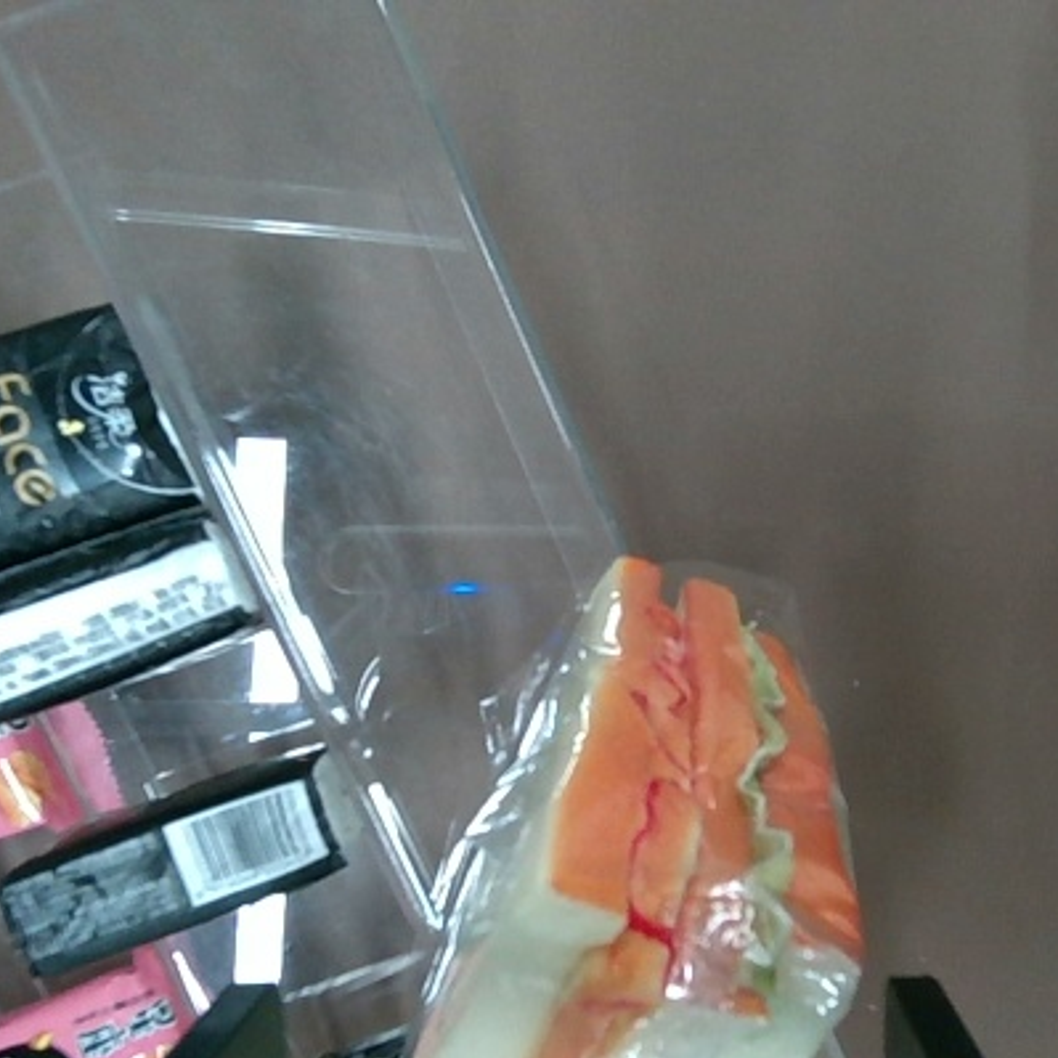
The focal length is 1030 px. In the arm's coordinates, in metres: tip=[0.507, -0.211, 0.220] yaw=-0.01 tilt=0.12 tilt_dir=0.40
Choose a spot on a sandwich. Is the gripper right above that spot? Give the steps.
Sandwich: pixel (664, 902)
Going straight down, the gripper lands at: (594, 989)
Error right in the image: about 0.009 m
Error up in the image: about 0.020 m
Image right, in the arm's axes = (cos(yaw), sin(yaw)) = (cos(-0.01), sin(-0.01)) = (1.000, -0.010)
Image up, in the arm's axes = (-sin(yaw), cos(yaw)) = (0.010, 1.000)
Move = error right * image right + error up * image up = 0.009 * (1.000, -0.010) + 0.020 * (0.010, 1.000) = (0.009, 0.020) m
Goal = tip + move = (0.507, -0.211) + (0.009, 0.020) = (0.516, -0.191) m
Length of the move = sqrt(0.009^2 + 0.020^2) = 0.022 m
Lined up (within 0.02 m)? 0.022 >= 0.02, so no
